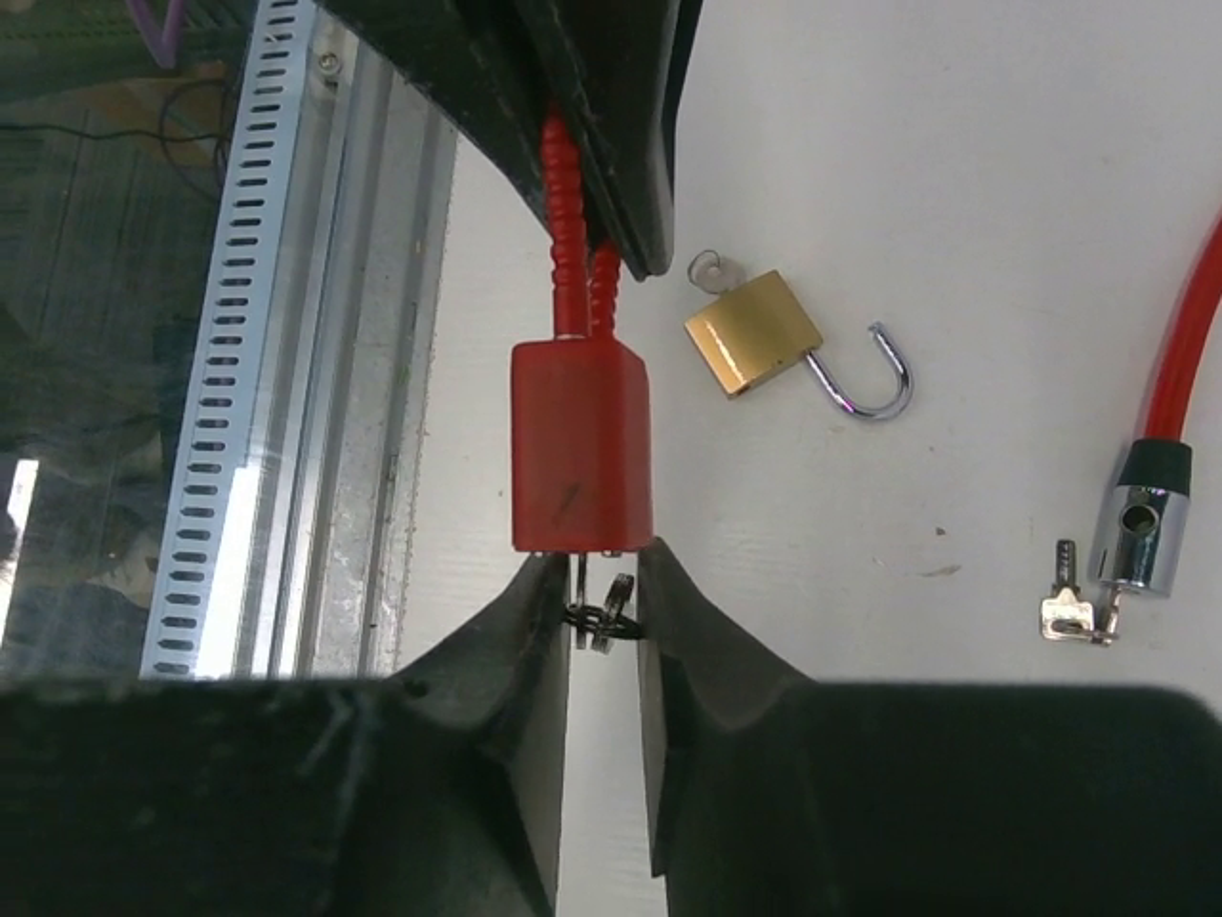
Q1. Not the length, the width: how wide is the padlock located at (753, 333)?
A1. Around 4.8 centimeters.

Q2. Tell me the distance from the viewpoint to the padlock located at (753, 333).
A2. Around 32.2 centimeters.

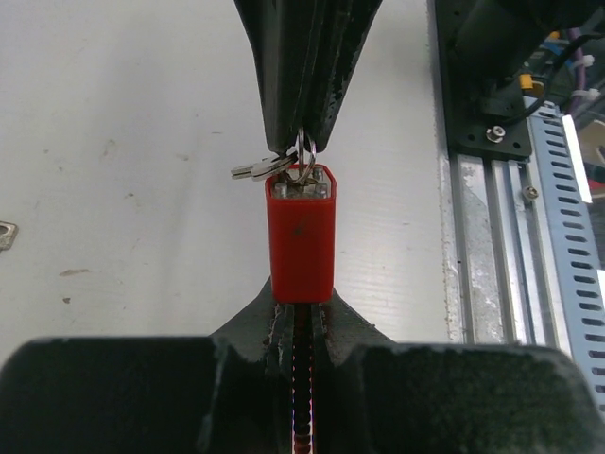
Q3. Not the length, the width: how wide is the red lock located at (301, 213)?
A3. Around 1.6 centimeters.

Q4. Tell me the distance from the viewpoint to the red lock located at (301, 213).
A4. Around 9.0 centimeters.

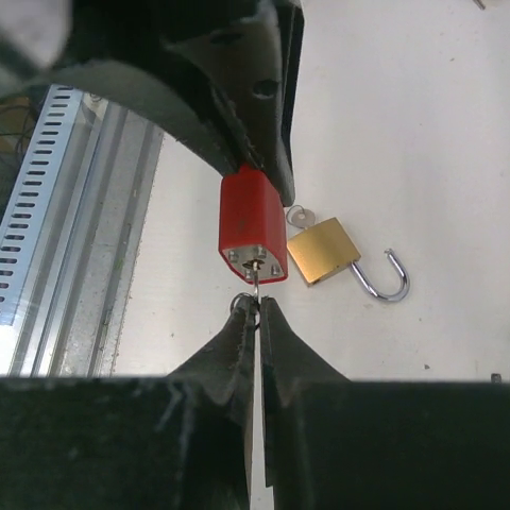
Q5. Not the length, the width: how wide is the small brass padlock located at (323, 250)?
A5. Around 4.7 centimeters.

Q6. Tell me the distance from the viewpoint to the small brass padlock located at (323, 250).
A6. Around 32.3 centimeters.

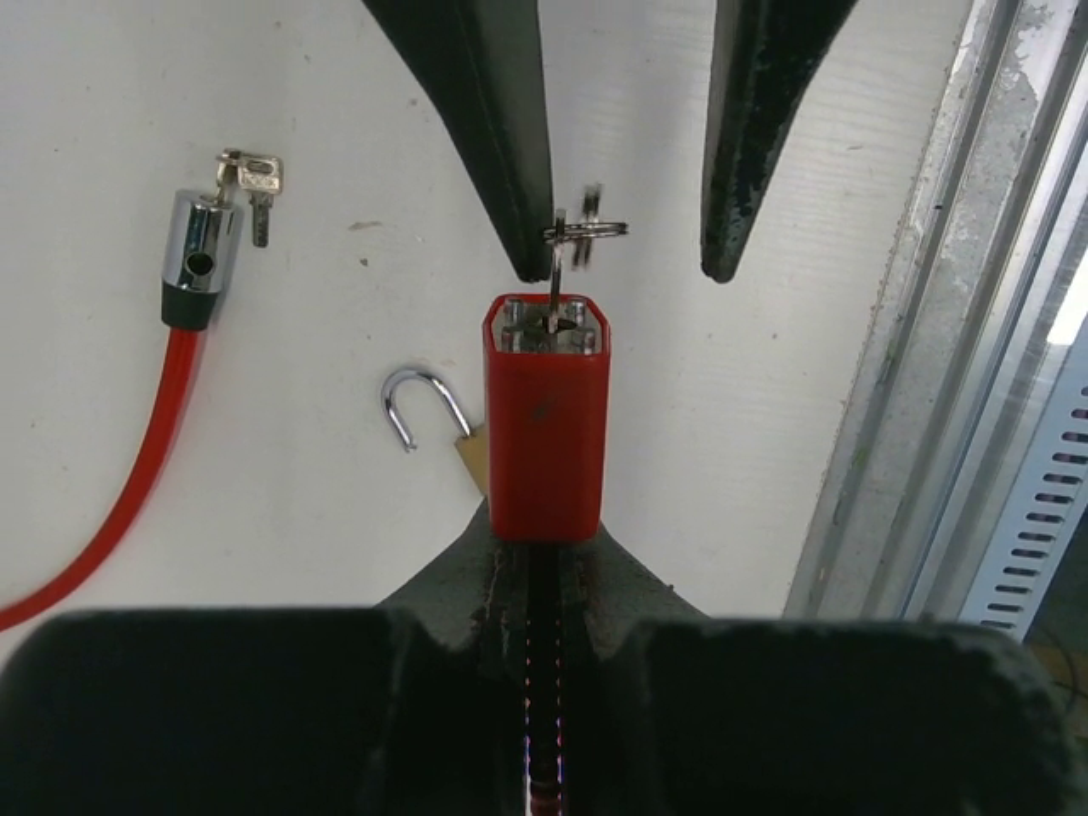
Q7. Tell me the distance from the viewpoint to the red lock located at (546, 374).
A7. Around 9.2 centimeters.

